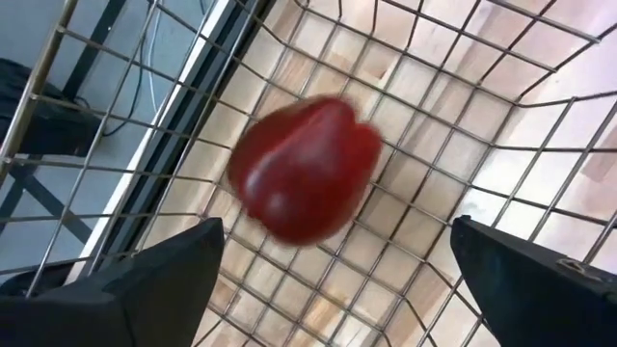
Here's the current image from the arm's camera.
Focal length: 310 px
the spot at pixel (x=597, y=291) depth value: 0.06 m.
pixel of the dark red apple: (x=304, y=169)
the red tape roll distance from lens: Not in frame.
estimated depth of the spot at pixel (x=181, y=167): 0.24 m.
